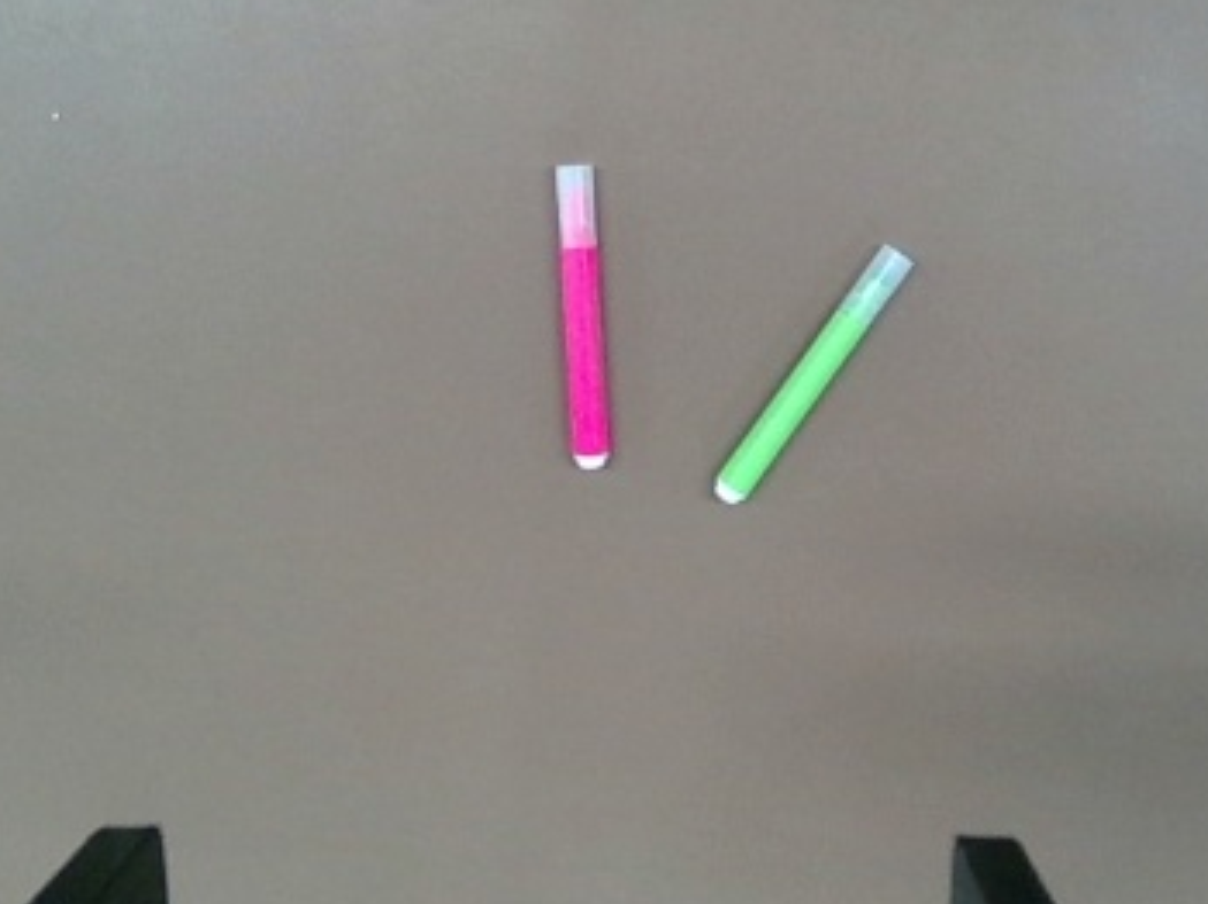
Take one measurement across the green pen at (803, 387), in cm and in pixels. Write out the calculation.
Physical span ≈ 13.3 cm
Edge pixels: (722, 501), (899, 254)
Span in the image = √((899 - 722)² + (501 - 254)²) = 304 px
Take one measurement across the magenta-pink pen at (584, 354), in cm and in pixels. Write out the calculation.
Physical span ≈ 13.1 cm
Edge pixels: (574, 166), (591, 466)
Span in the image = √((591 - 574)² + (466 - 166)²) = 300 px
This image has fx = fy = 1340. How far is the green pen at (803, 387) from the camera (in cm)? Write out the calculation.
Depth = focal length × physical span / span in the image = 1340 × 13.3 / 304 = 58.6 cm
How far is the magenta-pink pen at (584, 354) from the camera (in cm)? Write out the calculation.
Depth = focal length × physical span / span in the image = 1340 × 13.1 / 300 = 58.5 cm
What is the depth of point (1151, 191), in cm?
58.2
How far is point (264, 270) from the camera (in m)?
0.59
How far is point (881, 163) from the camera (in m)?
0.58
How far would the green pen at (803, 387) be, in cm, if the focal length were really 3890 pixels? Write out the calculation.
Depth = focal length × physical span / span in the image = 3890 × 13.3 / 304 = 170.2 cm
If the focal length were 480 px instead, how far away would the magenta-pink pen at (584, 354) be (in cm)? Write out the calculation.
Depth = focal length × physical span / span in the image = 480 × 13.1 / 300 = 21.0 cm
